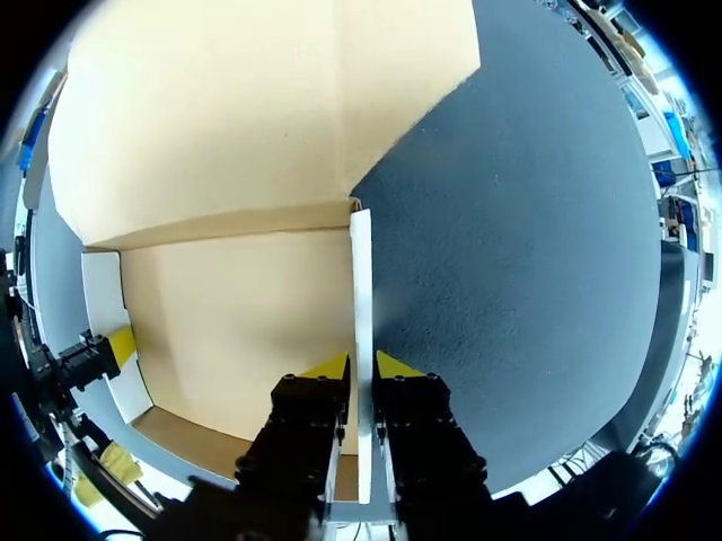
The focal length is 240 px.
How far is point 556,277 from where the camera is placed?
121 mm

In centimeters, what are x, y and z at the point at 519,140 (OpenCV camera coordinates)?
(10.3, -8.6, 11.4)

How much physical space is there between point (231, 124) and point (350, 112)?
73 millimetres

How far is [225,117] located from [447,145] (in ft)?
0.450

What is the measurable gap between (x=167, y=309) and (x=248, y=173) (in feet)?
0.338

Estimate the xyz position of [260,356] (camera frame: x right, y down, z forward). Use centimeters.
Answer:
(-5.8, 4.8, 11.8)

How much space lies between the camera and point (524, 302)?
12.1 cm

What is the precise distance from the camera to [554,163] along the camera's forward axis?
0.378 ft

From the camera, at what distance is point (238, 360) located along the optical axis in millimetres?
118

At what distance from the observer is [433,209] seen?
116mm

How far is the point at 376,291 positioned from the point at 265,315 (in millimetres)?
59

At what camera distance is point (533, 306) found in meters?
0.121

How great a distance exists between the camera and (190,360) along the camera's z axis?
0.116 metres

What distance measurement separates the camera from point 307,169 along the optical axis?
11.3 cm

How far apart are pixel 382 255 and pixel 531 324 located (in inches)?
4.21

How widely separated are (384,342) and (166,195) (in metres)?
0.164

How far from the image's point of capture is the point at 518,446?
13.0 centimetres

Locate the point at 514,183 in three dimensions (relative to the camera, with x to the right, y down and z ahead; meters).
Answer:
(0.092, -0.053, 0.116)
